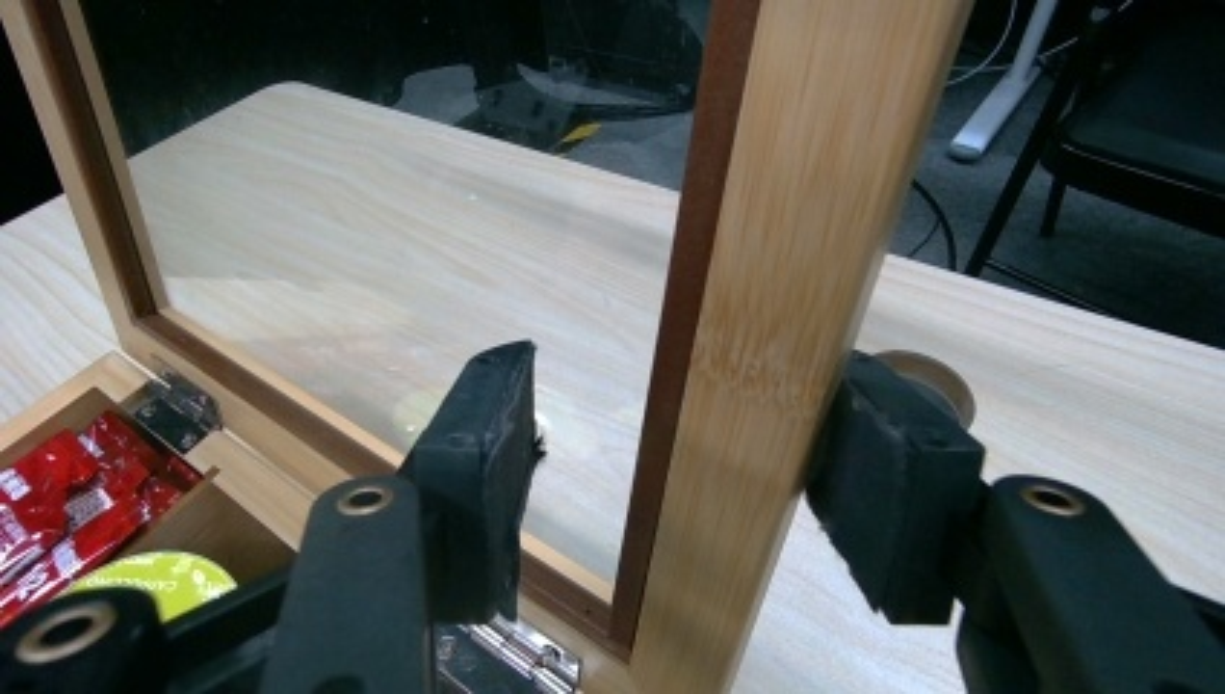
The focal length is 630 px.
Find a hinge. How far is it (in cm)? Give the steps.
Position in the image: (177, 412)
Endpoints: (154, 435), (201, 388)
Apparent size = sqrt((201 - 154)^2 + (435 - 388)^2) = 66 px
Physical size: about 2.1 cm
Depth = focal length * physical size / apparent size = 630 * 2.1 / 66 = 20.0 cm
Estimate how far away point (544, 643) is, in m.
0.126
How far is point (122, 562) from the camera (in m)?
0.160
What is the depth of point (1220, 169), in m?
0.675
